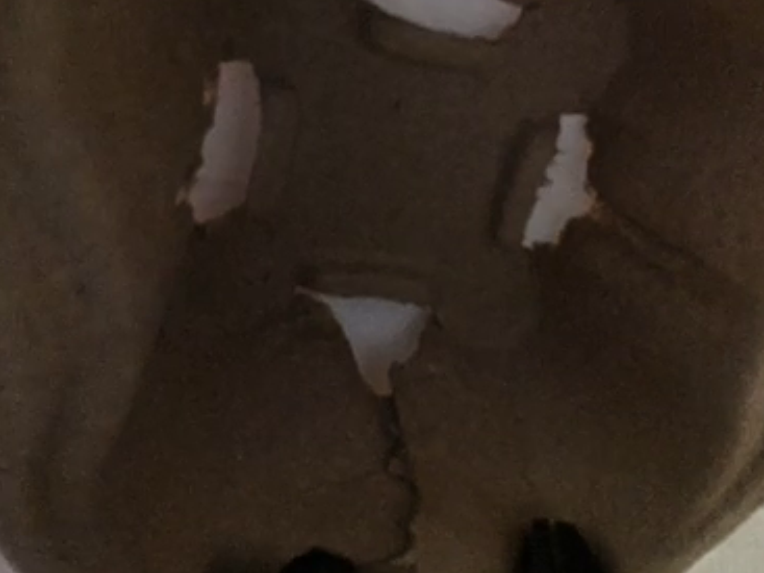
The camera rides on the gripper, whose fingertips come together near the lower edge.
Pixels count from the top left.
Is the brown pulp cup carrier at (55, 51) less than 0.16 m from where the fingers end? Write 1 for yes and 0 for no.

1

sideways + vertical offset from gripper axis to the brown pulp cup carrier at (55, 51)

0.049 m left, 0.069 m up

